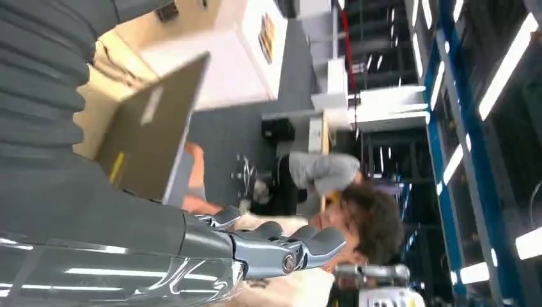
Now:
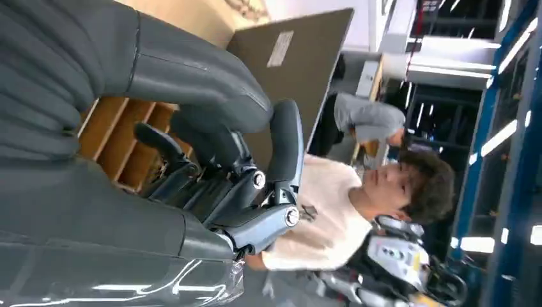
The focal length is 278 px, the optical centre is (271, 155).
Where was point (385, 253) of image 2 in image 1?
[377, 306]
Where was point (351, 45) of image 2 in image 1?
[251, 96]
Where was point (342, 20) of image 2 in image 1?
[201, 64]
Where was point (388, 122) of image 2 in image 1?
[343, 170]
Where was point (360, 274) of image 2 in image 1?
out of view
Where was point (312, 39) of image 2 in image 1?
[177, 88]
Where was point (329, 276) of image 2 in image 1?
out of view
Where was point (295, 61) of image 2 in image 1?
[163, 111]
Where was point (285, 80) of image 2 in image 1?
[153, 131]
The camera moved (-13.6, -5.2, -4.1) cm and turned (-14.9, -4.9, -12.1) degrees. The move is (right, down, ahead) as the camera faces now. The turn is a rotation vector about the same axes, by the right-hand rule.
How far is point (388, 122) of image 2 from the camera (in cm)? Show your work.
In image 1: (343, 170)
Lens distortion: small
Corrected for the turn = (343, 170) rotated by (14.9, 4.9, 12.1) degrees = (373, 115)
Parallax in x = 373 - 388 = -15 px
Pixels from centre = 373 - 271 = 102 px
Depth = (focal length × move right - pixels from centre × move ahead) / parallax = (278 × (-13.6) - 102 × (-4.1)) / (-15) = (-3780.8 - (-418.2)) / (-15) = -3362.6 / (-15) = 224.2 cm
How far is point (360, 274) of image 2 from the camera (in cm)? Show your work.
In image 1: out of view, so can't triangulate
Depth ≈ 185.5 cm
